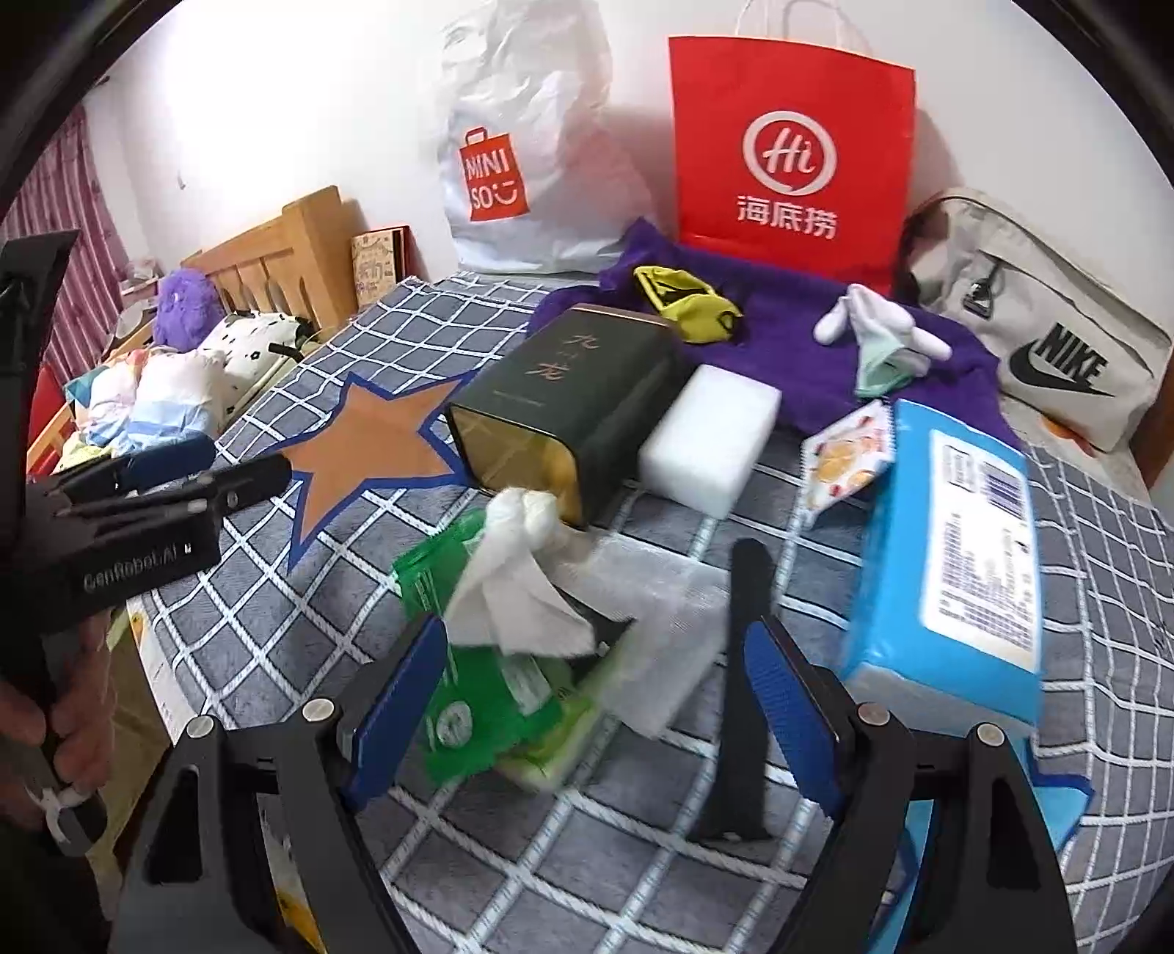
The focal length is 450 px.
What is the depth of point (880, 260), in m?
0.317
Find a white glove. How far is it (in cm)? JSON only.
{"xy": [880, 330], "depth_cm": 27.4}
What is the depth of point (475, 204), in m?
0.394
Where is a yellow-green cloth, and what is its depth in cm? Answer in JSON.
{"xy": [690, 301], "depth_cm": 31.5}
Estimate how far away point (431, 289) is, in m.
0.442
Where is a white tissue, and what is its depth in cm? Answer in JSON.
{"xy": [513, 587], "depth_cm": 16.7}
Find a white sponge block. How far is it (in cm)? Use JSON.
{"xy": [708, 434], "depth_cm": 22.1}
